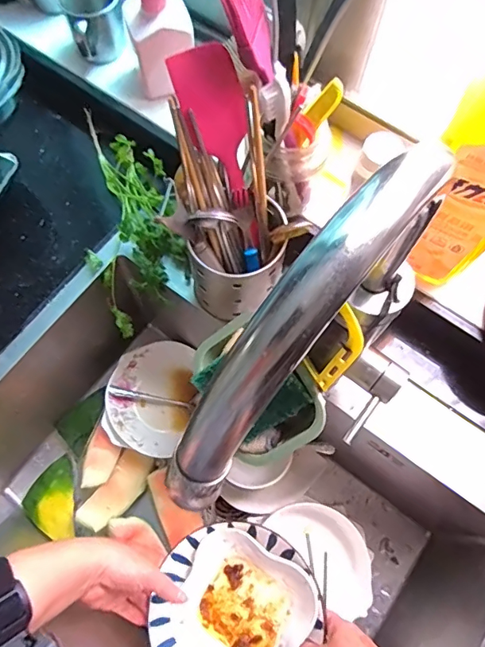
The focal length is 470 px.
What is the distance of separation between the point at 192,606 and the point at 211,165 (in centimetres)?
48.9

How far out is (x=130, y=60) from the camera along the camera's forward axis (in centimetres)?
61.9

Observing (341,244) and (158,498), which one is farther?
(158,498)

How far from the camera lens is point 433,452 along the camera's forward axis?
52.7cm

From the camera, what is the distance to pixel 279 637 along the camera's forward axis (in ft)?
1.697

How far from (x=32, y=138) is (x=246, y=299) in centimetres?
42.4

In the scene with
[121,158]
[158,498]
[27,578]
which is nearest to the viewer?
[27,578]

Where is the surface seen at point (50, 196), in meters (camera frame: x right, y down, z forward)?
(-0.248, -0.162, 0.602)

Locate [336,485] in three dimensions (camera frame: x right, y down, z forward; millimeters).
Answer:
(138, 239, 697)

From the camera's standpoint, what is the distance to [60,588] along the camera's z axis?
1.325 ft

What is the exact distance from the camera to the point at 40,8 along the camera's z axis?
2.137ft

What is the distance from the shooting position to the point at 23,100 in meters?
0.647

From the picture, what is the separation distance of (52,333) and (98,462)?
207 millimetres

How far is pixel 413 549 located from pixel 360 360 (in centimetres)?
37.0

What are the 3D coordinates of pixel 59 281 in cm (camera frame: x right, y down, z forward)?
(-22.3, -5.1, 56.6)

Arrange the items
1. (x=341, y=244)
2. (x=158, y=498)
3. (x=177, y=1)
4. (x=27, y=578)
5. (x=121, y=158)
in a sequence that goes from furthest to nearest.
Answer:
1. (x=158, y=498)
2. (x=121, y=158)
3. (x=177, y=1)
4. (x=27, y=578)
5. (x=341, y=244)

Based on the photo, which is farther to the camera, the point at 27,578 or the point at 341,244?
the point at 27,578

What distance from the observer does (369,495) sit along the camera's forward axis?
688mm

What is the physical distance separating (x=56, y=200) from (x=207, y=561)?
0.481 meters

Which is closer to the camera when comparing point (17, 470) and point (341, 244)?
point (341, 244)

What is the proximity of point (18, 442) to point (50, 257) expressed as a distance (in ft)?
0.899

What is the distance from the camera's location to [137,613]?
1.712 ft

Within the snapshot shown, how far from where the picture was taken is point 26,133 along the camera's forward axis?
66.8 centimetres
